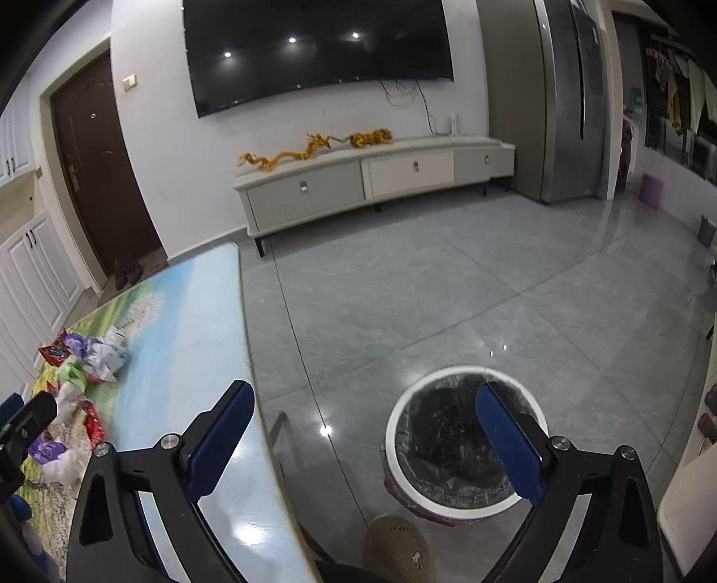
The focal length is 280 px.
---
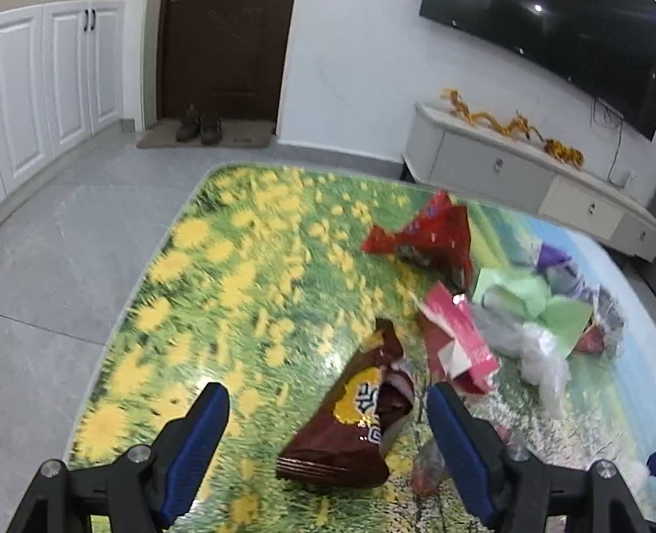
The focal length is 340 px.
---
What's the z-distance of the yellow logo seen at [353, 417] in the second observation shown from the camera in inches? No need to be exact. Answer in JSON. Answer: {"value_in": 5}
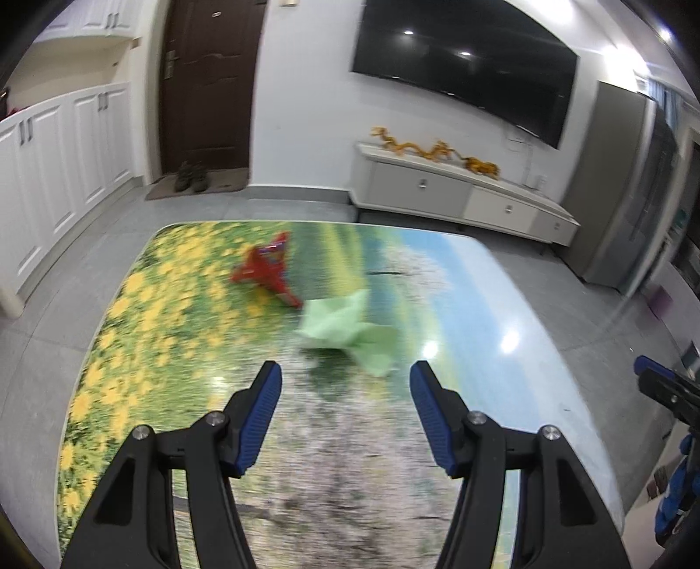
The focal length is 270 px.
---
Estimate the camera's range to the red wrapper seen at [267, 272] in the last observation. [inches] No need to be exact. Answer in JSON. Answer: {"value_in": 10}
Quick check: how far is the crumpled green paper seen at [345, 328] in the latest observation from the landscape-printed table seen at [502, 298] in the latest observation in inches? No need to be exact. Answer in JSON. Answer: {"value_in": 11}
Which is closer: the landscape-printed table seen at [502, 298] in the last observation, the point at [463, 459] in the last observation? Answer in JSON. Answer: {"value": "point at [463, 459] in the last observation"}
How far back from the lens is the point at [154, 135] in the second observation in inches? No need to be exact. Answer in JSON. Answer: {"value_in": 68}
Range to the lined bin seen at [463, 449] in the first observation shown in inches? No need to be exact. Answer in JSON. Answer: {"value_in": 17}
